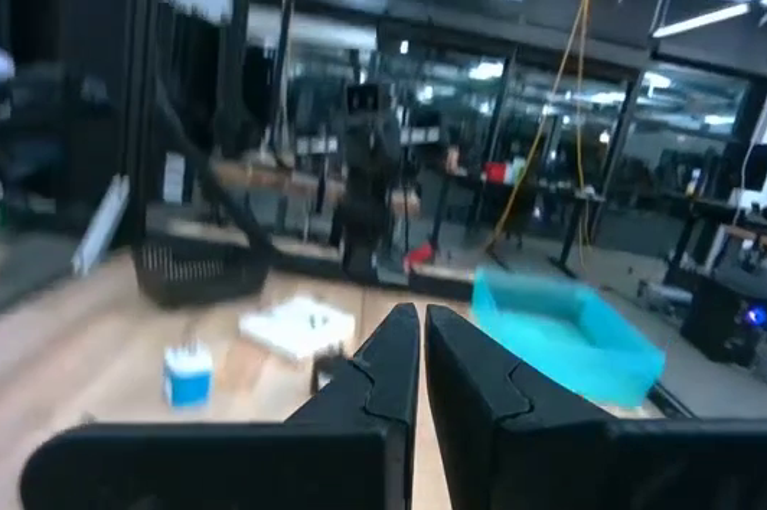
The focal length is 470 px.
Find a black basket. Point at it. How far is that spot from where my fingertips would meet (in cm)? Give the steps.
Where the fingertips would meet: at (430, 327), depth ≈ 10.9 cm
Black basket: at (206, 284), depth ≈ 57.5 cm
Forward = object depth − fingertip depth = 57.5 − 10.9 = 46.6 cm
Right of the fingertips ≈ -22.9 cm
Down from the fingertips ≈ 2.8 cm
Total distance = √(forward² + right² + down²) = √(46.6² + (-22.9)² + 2.8²) = 52.0 cm
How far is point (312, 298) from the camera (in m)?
0.67
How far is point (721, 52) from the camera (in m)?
4.17
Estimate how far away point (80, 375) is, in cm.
40.5
